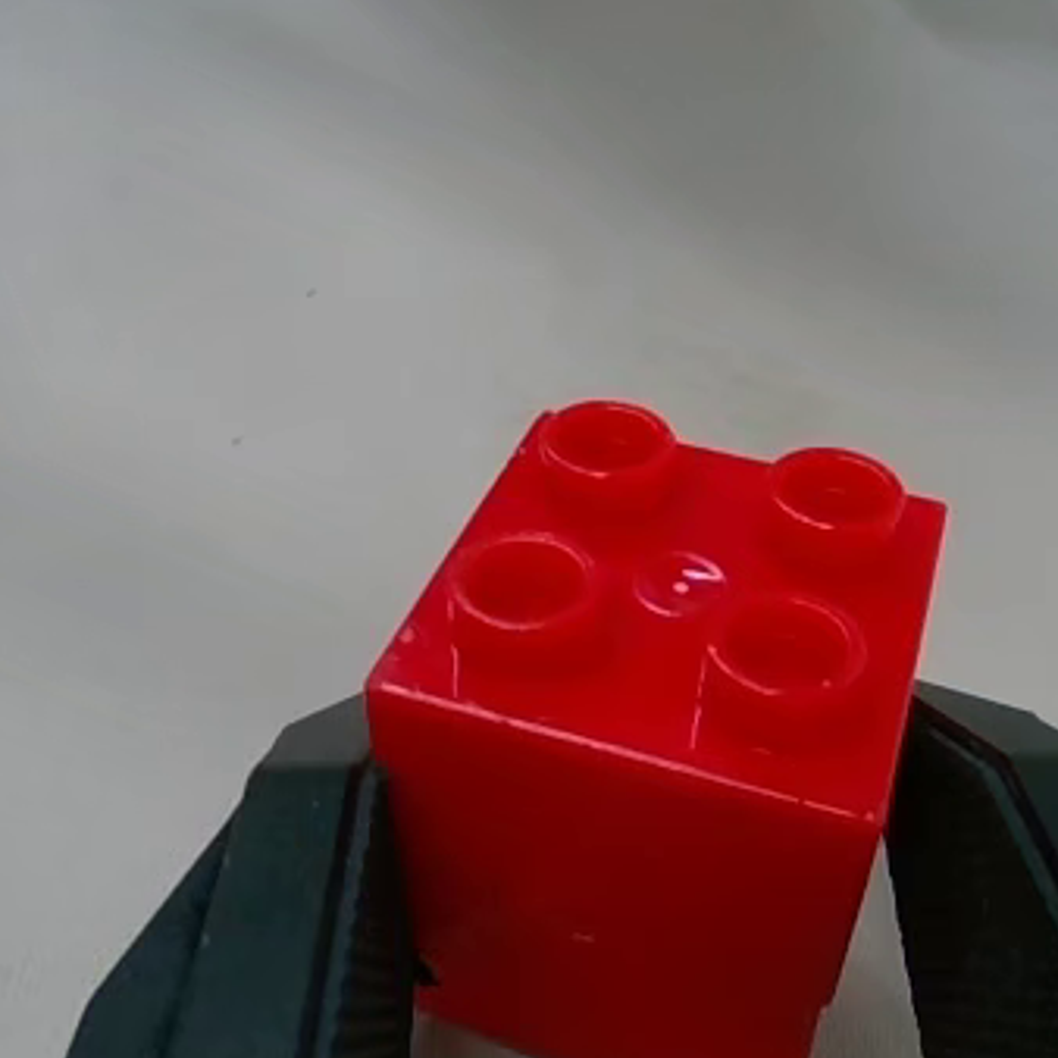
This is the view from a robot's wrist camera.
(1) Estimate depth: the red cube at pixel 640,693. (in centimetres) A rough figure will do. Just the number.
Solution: 8
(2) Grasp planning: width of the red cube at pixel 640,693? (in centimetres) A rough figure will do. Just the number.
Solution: 3
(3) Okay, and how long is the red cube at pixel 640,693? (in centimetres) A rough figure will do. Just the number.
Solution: 5
